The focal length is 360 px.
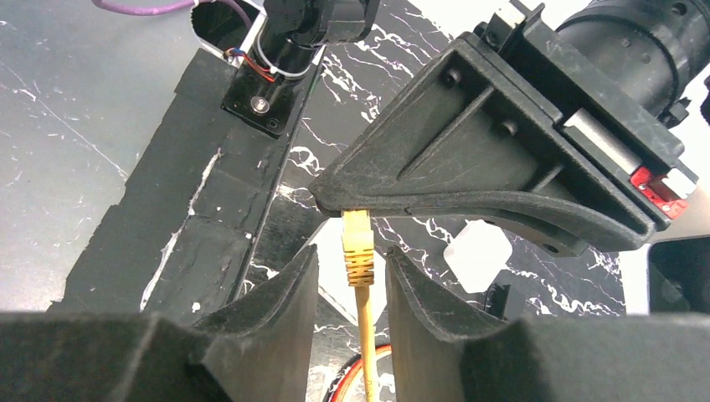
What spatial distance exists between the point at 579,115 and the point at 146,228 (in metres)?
0.313

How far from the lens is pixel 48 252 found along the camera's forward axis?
0.866 ft

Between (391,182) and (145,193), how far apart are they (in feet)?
0.838

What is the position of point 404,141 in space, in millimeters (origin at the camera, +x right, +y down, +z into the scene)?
(20, -25, 145)

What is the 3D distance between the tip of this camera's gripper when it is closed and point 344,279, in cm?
21.8

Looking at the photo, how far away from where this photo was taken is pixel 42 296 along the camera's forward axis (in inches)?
10.03

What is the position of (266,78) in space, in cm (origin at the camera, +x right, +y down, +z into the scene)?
(-9.8, -14.0, 40.0)

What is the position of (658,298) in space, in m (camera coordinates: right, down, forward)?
(0.129, 0.040, 0.152)

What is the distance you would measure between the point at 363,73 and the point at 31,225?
0.394 m

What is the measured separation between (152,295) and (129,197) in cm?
8.4

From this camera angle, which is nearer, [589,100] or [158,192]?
[589,100]

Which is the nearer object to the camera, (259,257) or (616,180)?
(616,180)

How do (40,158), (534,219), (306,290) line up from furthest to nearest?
(40,158) > (534,219) > (306,290)

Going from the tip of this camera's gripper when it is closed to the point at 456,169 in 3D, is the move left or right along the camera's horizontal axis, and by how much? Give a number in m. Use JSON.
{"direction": "right", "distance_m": 0.047}

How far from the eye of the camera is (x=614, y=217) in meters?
0.129

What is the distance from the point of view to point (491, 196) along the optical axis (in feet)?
0.445

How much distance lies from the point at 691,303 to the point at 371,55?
467 millimetres

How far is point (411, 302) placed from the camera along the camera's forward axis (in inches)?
3.47

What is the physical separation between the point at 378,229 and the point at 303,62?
206 mm

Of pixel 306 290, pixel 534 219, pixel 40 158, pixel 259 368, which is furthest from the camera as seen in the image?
pixel 40 158

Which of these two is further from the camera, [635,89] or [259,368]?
[635,89]

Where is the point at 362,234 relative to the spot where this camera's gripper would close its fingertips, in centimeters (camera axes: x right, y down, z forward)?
(1.1, -0.6, -0.2)

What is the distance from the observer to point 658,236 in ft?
0.501

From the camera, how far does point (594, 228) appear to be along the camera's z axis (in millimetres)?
129

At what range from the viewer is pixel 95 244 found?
0.280 meters

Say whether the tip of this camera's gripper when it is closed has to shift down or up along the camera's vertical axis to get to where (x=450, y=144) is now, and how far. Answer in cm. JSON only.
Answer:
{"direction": "up", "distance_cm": 4.1}

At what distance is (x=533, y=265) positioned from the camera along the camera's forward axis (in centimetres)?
57.0
